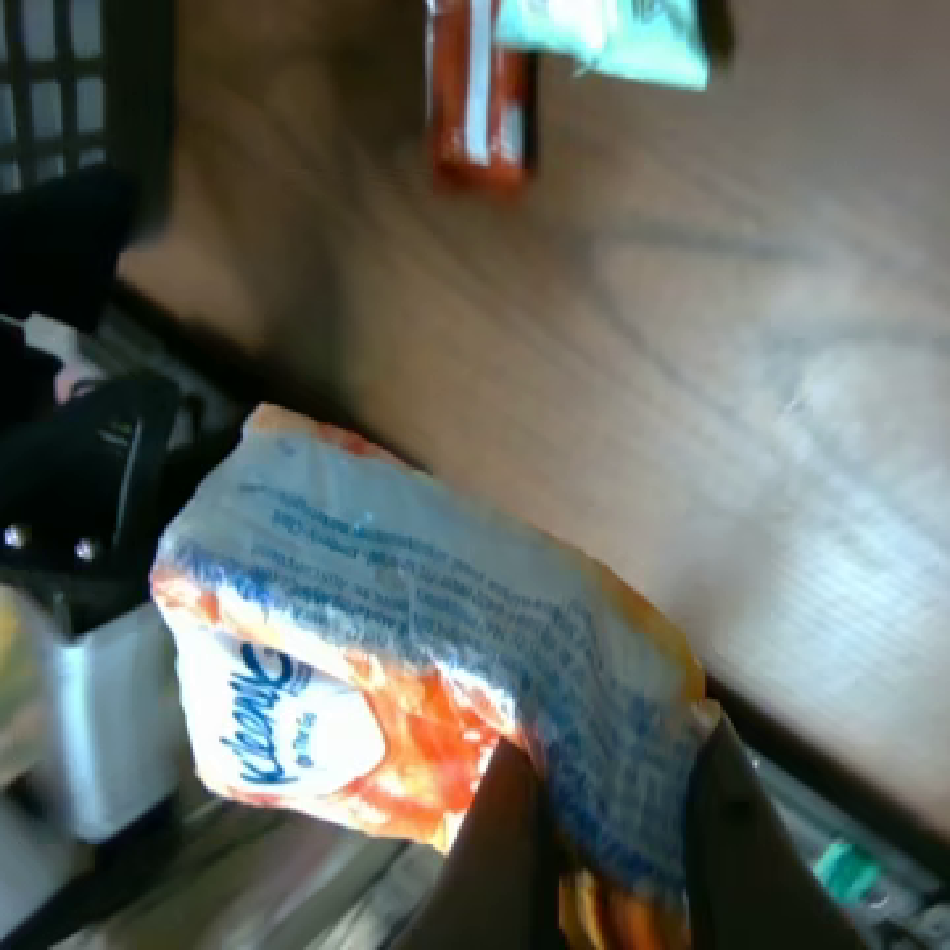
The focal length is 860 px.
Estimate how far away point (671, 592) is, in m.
0.40
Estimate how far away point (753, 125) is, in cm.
29.3
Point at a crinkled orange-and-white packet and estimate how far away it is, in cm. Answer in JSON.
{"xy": [399, 632], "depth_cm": 7.7}
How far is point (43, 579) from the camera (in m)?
0.26
